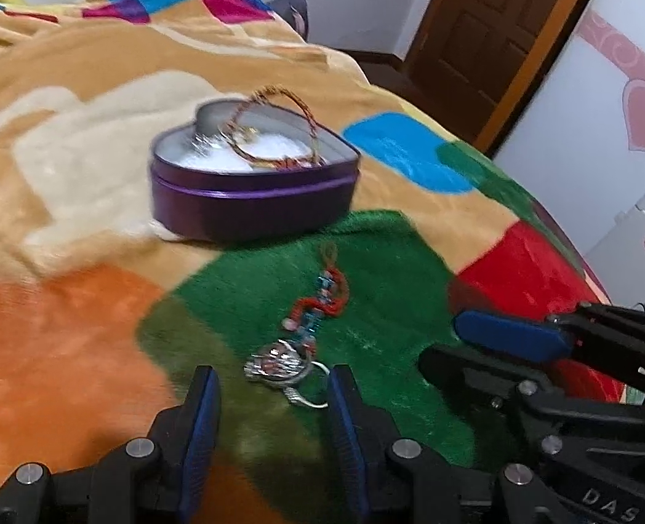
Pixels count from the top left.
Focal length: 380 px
[INFO] pixel <447, 101> → pixel <269, 265> length (centimetres): 201.3
[INFO] pixel <269, 265> distance from viewpoint (centimetres): 16.7
[INFO] pixel <132, 18> distance to camera (centimetres): 48.7
